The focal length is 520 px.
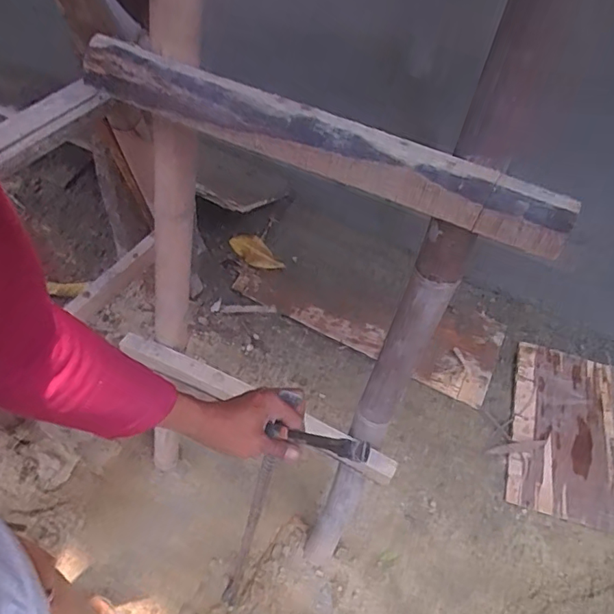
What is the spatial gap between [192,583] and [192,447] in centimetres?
30.2

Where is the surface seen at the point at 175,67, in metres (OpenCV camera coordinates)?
(-0.153, -0.277, 0.603)

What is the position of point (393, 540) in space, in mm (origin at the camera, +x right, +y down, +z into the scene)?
(207, 557, 1246)

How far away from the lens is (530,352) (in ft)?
4.855

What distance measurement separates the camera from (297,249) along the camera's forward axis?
165.8cm

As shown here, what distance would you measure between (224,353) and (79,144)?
0.776 m

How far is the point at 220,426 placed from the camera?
573 millimetres

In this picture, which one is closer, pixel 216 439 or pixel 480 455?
pixel 216 439

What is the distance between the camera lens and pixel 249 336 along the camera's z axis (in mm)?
1483

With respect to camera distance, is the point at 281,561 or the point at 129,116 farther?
the point at 281,561

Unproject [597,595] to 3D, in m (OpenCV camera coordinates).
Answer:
(0.651, 0.648, 1.171)

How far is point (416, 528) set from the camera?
49.65 inches

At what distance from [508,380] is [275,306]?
0.688 m

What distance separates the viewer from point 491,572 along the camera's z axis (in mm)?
1211

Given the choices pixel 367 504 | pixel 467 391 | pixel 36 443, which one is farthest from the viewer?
pixel 467 391

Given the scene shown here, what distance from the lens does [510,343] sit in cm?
151.4

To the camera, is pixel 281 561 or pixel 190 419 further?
pixel 281 561

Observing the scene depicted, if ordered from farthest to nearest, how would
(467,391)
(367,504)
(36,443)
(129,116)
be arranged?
(467,391), (367,504), (36,443), (129,116)

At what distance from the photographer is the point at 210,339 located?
147.5cm

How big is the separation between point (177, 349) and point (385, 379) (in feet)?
1.311

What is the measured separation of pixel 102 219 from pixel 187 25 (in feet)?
3.779

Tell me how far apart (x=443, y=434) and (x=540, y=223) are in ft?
3.200

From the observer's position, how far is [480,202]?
52.5 cm
